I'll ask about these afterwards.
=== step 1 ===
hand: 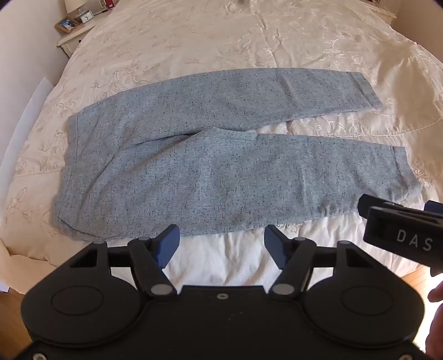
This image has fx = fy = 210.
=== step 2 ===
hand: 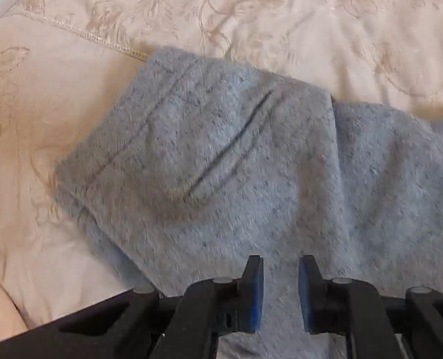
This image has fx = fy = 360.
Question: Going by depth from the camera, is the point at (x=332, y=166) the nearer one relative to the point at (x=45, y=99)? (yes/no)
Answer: Yes.

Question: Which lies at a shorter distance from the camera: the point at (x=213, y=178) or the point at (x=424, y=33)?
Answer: point at (x=213, y=178)

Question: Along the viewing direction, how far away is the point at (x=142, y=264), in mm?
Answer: 231

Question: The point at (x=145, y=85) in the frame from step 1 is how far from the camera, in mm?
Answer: 464

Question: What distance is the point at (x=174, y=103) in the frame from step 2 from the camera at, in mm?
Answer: 266

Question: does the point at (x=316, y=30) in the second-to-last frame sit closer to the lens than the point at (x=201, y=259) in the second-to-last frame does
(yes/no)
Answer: No.

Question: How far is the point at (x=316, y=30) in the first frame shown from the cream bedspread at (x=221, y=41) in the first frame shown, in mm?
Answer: 351

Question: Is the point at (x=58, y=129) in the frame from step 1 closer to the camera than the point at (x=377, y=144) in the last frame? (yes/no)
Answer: No.

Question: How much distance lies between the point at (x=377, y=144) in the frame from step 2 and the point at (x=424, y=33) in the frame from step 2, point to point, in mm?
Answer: 147

